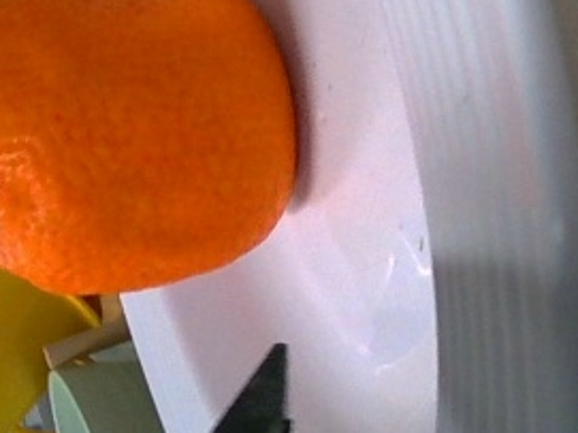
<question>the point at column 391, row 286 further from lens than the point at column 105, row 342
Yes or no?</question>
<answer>no</answer>
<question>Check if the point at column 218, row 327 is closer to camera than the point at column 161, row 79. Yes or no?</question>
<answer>no</answer>
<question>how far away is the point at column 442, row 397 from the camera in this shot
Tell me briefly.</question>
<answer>Depth: 9.2 cm.</answer>
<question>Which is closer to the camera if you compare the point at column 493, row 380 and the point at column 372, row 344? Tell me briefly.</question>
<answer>Going with the point at column 493, row 380.</answer>
